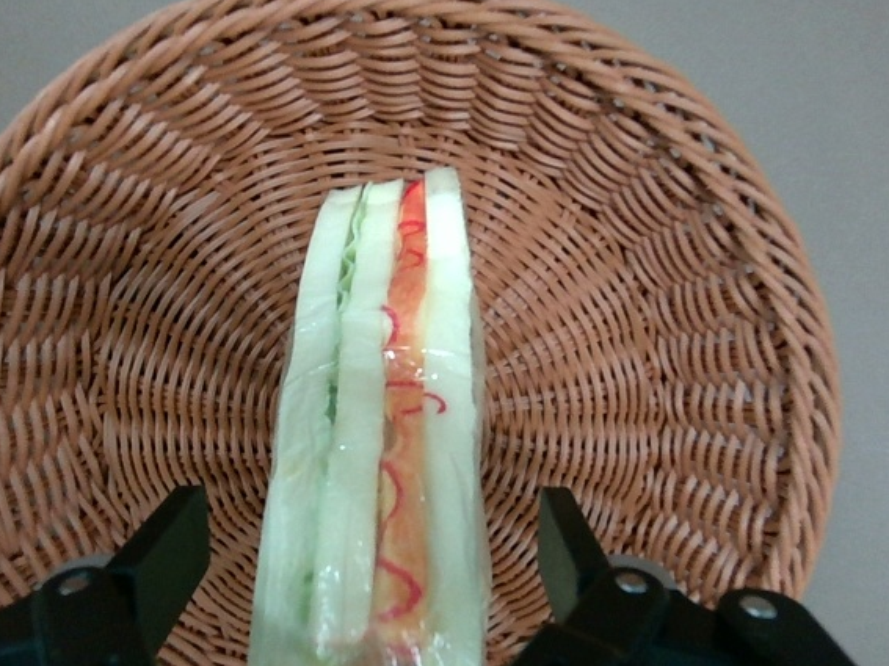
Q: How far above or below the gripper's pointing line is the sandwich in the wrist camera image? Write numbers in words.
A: up twenty-five millimetres
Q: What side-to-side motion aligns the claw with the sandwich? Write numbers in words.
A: right two millimetres
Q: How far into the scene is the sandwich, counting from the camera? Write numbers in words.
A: one hundred forty-one millimetres
